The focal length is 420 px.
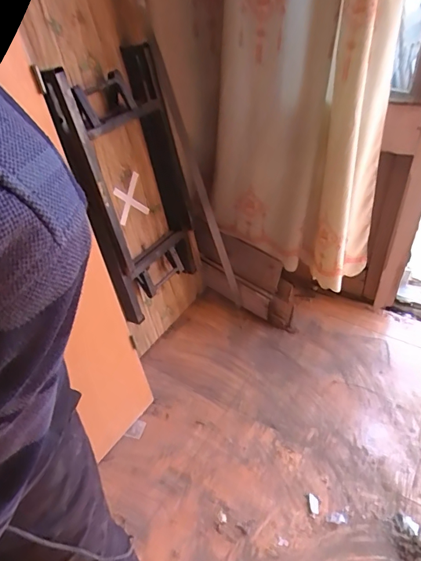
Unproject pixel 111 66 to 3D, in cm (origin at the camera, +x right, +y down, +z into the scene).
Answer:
(-28.6, -61.8, 122.6)

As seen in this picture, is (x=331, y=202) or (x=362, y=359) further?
(x=362, y=359)

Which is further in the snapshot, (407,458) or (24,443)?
(407,458)

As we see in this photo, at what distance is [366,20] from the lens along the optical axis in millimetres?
914

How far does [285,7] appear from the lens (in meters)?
1.119

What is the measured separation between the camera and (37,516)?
0.530 m

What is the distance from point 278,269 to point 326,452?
681 mm

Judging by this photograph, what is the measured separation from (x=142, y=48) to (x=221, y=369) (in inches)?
42.62

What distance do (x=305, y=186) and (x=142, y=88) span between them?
600 millimetres

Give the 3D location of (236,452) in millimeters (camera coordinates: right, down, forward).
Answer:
(80, 535, 1315)

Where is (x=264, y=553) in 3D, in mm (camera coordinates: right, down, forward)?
(140, 711, 1104)

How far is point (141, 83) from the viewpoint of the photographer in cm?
130.4

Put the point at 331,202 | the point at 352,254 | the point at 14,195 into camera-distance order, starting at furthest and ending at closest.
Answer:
the point at 352,254
the point at 331,202
the point at 14,195

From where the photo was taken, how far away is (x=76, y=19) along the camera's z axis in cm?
112.0

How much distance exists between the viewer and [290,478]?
1252mm

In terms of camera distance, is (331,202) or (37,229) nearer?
(37,229)

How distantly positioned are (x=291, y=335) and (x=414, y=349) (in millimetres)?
458

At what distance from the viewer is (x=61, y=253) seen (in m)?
0.181

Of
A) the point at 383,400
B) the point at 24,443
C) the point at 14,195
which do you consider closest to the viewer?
the point at 14,195

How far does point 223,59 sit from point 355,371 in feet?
3.773

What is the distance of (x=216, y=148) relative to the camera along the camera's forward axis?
151.6 cm

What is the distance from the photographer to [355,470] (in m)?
1.272

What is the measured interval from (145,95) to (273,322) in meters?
0.947
